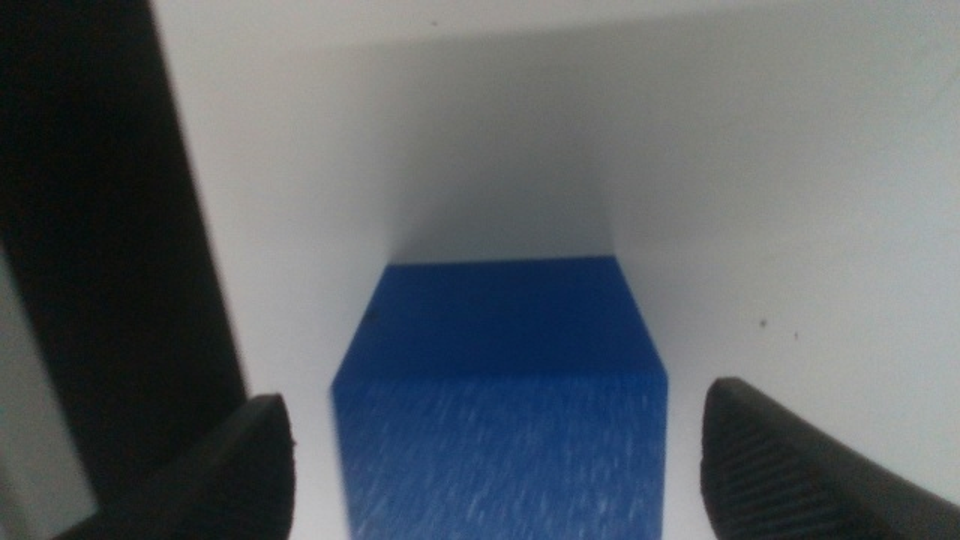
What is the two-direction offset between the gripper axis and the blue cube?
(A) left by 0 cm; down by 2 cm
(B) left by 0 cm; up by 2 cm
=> (B) left by 0 cm; up by 2 cm
